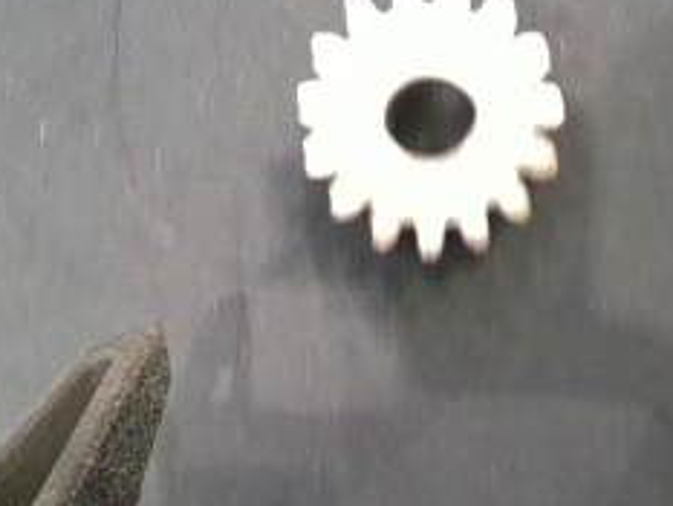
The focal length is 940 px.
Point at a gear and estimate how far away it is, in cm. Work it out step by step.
Position in the image: (452, 88)
Endpoints: (309, 133), (557, 91)
Apparent size = √((557 − 309)² + (133 − 91)²) = 252 px
True size ≈ 4.0 cm
Distance from the camera = focal length × true size ÷ apparent size = 940 × 4.0 ÷ 252 = 14.9 cm
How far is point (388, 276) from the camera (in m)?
0.18
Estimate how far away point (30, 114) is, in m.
0.17
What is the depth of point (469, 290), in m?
0.18
